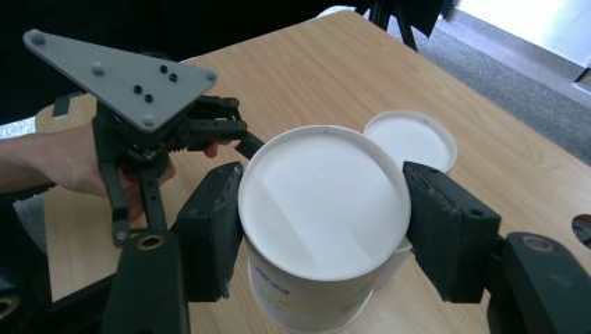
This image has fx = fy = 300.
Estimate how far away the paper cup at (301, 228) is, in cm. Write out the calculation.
Physical size ≈ 4.4 cm
Edge pixels: (244, 228), (406, 228)
Size in pixels = 406 - 244 = 162 px
Distance = focal length · physical size / size in pixels = 300 · 4.4 / 162 = 8.1 cm
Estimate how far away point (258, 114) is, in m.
0.444
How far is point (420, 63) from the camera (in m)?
0.512
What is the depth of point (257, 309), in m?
0.285
